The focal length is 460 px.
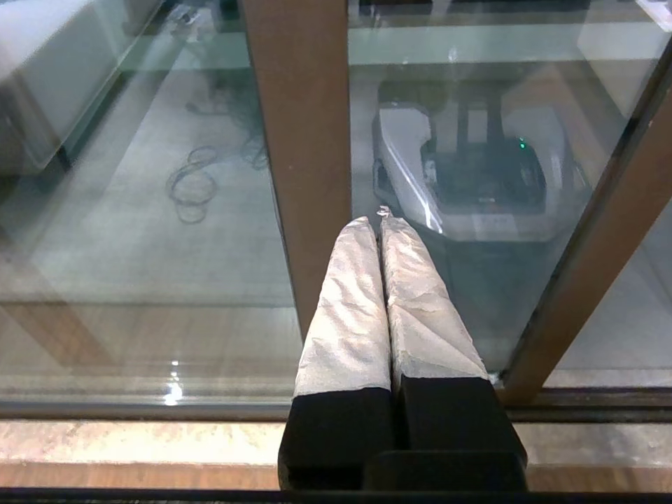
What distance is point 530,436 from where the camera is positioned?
1044 millimetres

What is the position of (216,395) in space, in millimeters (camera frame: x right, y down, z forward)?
(-269, 322, 1012)

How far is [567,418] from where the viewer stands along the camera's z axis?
1064mm

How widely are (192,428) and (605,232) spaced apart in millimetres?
877

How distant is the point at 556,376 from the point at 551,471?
0.210 meters

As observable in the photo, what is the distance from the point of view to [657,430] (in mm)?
1045

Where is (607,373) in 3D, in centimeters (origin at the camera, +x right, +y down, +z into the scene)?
(61.4, 27.4, 101.6)

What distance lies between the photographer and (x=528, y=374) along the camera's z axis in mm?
985

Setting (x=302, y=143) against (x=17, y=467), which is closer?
(x=302, y=143)

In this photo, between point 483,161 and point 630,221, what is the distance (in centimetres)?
24.0

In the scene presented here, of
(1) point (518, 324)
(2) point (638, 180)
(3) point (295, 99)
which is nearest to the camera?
(3) point (295, 99)

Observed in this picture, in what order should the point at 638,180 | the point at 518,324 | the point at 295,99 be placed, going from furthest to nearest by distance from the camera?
the point at 518,324
the point at 638,180
the point at 295,99

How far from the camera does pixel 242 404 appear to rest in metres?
1.044

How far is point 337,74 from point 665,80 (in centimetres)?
31.7

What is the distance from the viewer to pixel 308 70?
1.261 feet

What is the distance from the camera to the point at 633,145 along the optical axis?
1.610ft

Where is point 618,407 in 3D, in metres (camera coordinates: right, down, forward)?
(0.662, 0.365, 1.052)

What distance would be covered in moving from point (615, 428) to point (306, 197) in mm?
1008

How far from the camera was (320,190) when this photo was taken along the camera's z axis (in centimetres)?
49.2

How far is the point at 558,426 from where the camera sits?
1.068m

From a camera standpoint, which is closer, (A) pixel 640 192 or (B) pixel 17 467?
(A) pixel 640 192

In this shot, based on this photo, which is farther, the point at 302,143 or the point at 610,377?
the point at 610,377

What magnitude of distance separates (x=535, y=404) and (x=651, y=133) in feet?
2.581
